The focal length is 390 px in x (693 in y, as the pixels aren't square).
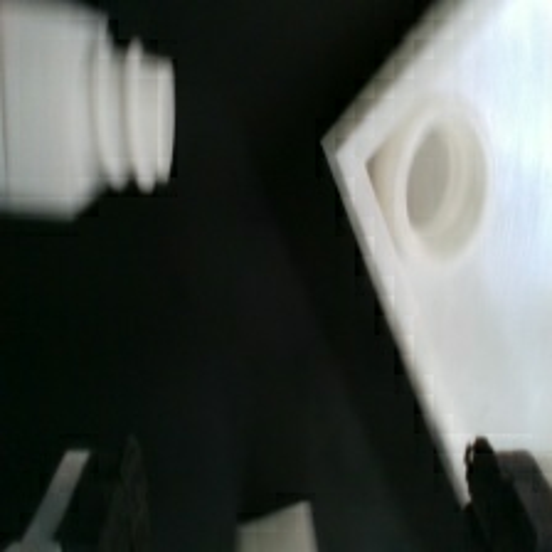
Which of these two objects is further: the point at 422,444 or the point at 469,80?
the point at 422,444

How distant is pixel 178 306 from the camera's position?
153 mm

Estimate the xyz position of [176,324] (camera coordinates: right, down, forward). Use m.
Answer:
(-0.041, 0.012, 0.154)

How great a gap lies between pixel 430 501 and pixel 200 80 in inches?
5.41

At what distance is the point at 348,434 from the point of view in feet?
0.540

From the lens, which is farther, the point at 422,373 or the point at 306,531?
the point at 306,531

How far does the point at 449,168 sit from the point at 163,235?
0.354 ft

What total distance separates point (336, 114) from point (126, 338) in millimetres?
95

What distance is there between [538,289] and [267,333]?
0.362ft

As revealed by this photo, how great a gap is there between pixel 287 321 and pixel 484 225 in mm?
72

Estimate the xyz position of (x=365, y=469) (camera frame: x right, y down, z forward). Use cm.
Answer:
(3.7, 4.8, 16.7)

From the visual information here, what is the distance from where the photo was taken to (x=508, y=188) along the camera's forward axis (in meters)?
0.151

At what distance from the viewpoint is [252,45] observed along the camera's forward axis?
0.461 ft

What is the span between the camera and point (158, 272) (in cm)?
15.1

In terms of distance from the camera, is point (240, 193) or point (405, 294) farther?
point (240, 193)

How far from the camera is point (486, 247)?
6.07 inches

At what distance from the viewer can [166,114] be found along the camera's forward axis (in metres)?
0.128

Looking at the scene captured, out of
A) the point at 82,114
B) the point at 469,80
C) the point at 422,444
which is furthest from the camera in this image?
the point at 422,444

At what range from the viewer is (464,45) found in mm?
143

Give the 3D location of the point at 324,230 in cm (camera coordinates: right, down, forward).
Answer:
(1.7, -0.9, 15.2)

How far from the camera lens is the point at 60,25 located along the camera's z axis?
0.113 meters

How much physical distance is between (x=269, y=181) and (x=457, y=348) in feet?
0.281

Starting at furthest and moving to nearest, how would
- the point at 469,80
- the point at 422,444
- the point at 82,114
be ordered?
the point at 422,444 → the point at 469,80 → the point at 82,114
